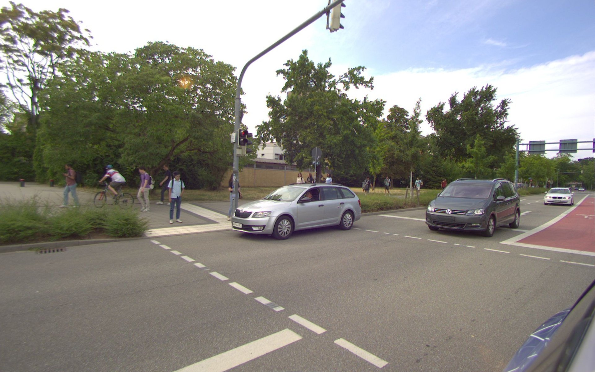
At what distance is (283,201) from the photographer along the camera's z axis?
329 inches

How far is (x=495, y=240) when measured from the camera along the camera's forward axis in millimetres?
8158

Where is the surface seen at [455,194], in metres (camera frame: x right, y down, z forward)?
(5.23, 0.37, 9.94)

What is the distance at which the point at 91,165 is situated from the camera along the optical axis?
2159cm

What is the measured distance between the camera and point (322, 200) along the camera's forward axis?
9176 millimetres

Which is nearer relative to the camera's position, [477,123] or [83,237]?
[83,237]

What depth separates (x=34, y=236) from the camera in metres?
7.14

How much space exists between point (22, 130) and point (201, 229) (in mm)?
33668

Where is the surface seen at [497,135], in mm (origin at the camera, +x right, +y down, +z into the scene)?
(36616, -8203, 55276)

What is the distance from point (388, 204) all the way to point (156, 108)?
11.5m

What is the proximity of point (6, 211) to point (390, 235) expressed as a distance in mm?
9483

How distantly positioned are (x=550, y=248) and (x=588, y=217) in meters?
10.4

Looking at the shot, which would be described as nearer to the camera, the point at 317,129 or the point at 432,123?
the point at 317,129

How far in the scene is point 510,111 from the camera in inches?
2161

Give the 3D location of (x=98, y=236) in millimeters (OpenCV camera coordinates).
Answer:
(-4800, 1294, 7572)

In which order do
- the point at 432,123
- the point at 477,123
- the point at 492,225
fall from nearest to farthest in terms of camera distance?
the point at 492,225
the point at 477,123
the point at 432,123

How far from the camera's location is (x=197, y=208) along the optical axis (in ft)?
43.4

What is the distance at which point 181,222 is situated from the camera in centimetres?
1010

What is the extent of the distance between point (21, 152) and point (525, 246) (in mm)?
40330

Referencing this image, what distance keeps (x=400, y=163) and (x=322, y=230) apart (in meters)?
35.3

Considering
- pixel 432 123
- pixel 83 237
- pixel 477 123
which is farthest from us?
pixel 432 123

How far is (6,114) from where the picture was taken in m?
35.6

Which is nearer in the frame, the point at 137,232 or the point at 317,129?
the point at 137,232
